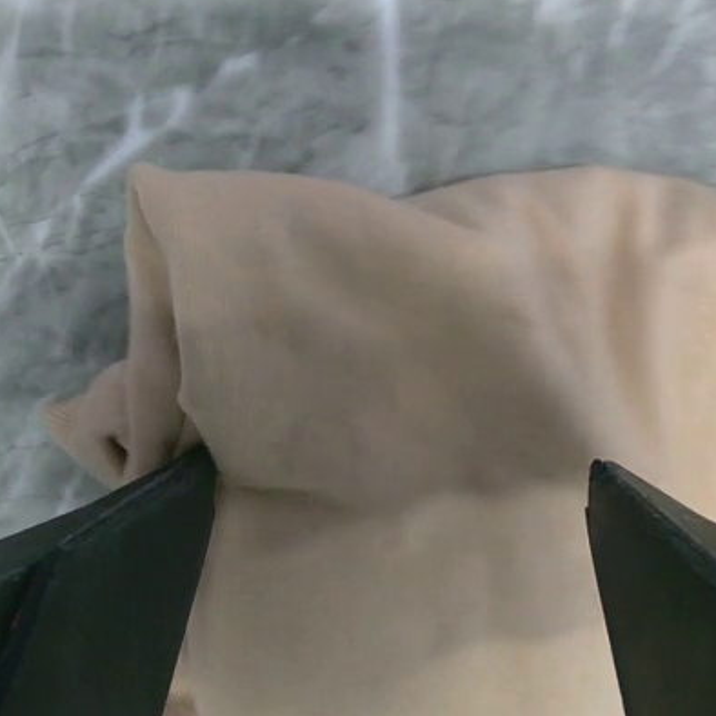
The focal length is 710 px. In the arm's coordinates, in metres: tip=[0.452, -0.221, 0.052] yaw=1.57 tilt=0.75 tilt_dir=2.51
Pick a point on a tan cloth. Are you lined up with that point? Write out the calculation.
Tan cloth: at (406, 375)
Where the gripper would land if it went straight down: (376, 454)
Error right in the picture ≈ 0.007 m
Error up in the picture ≈ 0.017 m
Picture right, in the arm's axes = (cos(yaw), sin(yaw)) = (cos(1.57), sin(1.57)) = (0.001, 1.000)
Picture up, in the arm's axes = (-sin(yaw), cos(yaw)) = (-1.000, 0.001)
Move = error right × picture right + error up × picture up = 0.007 × (0.001, 1.000) + 0.017 × (-1.000, 0.001) = (-0.017, 0.007) m
Goal = tip + move = (0.452, -0.221) + (-0.017, 0.007) = (0.435, -0.214) m
Length of the move = √((-0.017)² + 0.007²) = 0.018 m
Lined up (within 0.02 m)? 0.018 < 0.02, so yes
